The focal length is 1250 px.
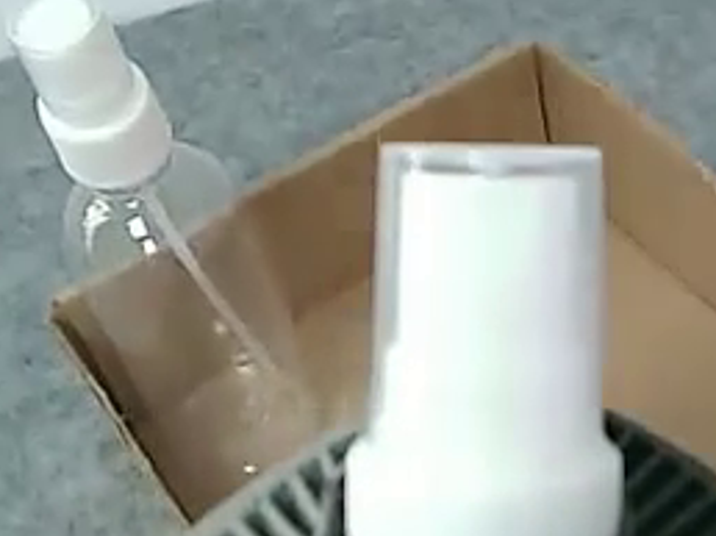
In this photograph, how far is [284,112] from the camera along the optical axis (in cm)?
51.4

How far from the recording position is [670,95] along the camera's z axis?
471 mm

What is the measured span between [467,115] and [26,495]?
18.9 centimetres

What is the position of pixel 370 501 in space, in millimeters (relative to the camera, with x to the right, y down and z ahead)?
(1, 20, 111)

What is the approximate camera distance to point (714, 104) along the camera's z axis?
463 millimetres

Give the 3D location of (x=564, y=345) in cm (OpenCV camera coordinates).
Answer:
(1.8, 0.7, 11.1)

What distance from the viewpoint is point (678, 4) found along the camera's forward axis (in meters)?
0.50

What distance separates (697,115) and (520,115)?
75 mm

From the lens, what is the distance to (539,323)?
110 mm

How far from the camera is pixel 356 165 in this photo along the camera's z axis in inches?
16.48

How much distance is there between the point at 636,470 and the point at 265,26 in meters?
0.46

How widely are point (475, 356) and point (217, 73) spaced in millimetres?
445

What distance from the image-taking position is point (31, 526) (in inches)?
16.45

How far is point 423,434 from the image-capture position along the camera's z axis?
0.11 metres

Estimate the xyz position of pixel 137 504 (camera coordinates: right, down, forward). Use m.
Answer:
(-0.069, 0.074, 0.415)

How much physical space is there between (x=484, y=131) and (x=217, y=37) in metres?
0.17

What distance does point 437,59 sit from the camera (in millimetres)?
514
